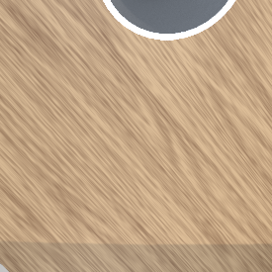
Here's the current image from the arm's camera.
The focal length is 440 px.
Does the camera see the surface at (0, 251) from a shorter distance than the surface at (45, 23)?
No.
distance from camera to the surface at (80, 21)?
319mm.
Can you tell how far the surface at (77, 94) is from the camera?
341mm.
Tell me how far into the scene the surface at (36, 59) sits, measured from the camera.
328mm.
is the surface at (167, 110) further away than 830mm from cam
No.
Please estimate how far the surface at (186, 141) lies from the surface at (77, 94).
97mm.
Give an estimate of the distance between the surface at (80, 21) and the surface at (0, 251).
220mm.
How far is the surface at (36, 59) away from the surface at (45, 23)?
29mm.
